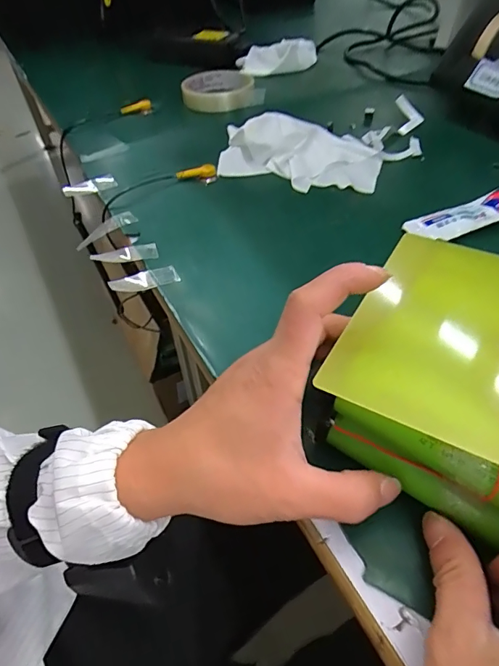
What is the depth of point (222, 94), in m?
0.59
